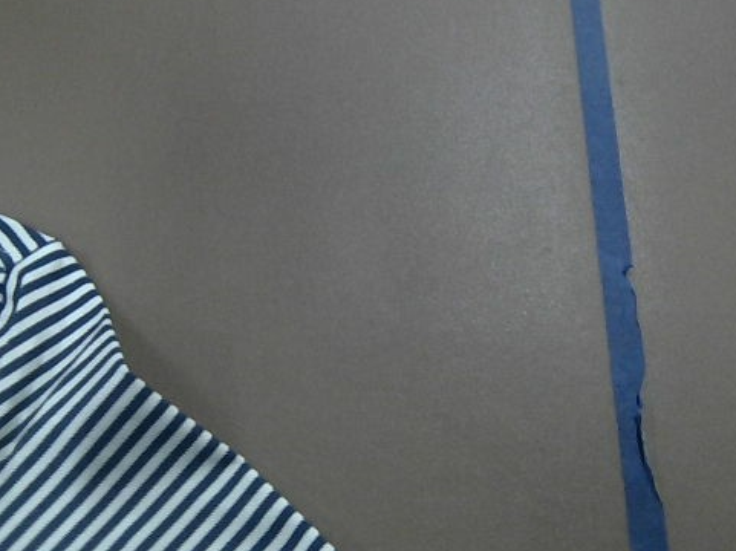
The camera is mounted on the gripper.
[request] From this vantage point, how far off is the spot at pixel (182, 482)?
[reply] ~20.9 cm
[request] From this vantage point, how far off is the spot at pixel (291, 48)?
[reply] ~26.2 cm
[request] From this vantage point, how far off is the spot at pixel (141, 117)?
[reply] ~25.8 cm
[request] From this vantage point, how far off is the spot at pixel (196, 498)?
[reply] ~20.7 cm
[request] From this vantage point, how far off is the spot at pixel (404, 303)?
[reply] ~22.3 cm
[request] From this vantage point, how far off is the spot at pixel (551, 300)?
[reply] ~21.8 cm
